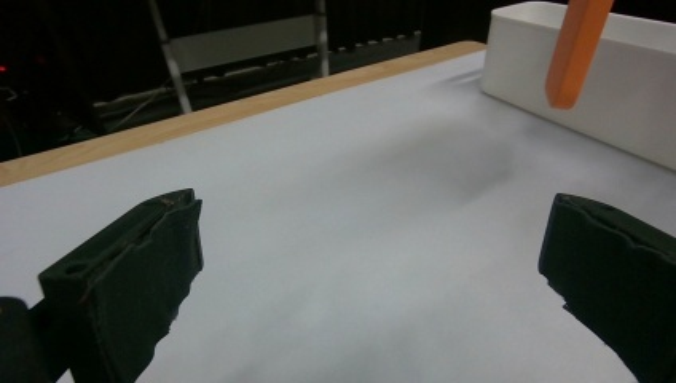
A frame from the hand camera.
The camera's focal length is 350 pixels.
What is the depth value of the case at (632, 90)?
30.7 centimeters
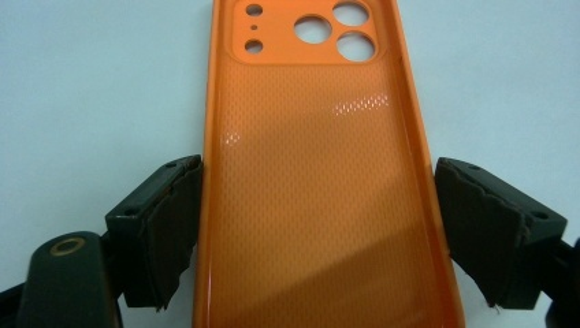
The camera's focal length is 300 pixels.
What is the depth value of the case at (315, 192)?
8.7 centimeters
